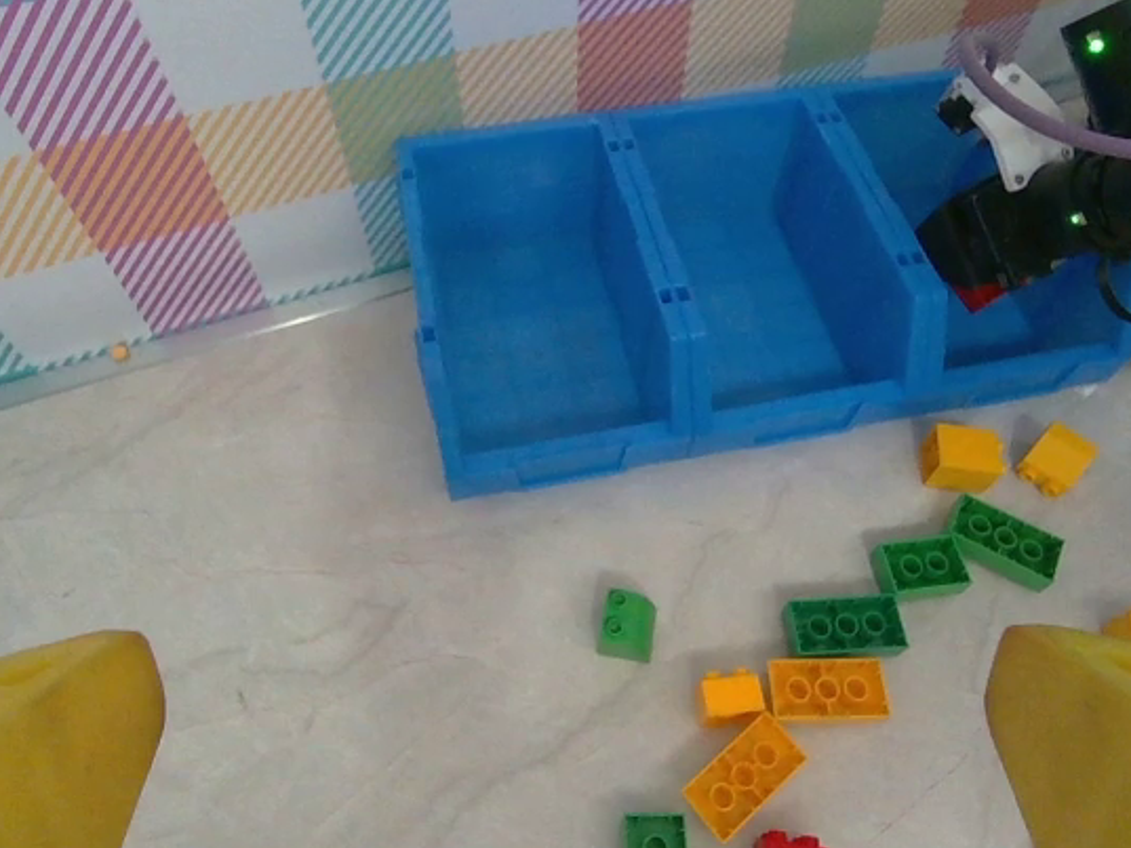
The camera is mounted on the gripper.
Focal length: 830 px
Using top-left origin pixel coordinates, which of the green lego at x=995, y=537 or the yellow lego at x=761, y=758 has the minimum vertical coordinate?
A: the green lego
B: the yellow lego
Answer: A
Would the right arm have the shorter reach to the yellow lego at x=761, y=758, if arms stood at the photo's left and right edges?
A: yes
B: no
Answer: A
Would the claim 'the green lego at x=995, y=537 sits to the left of the yellow lego at x=761, y=758 from the camera's view' be a mistake?
A: yes
B: no
Answer: A
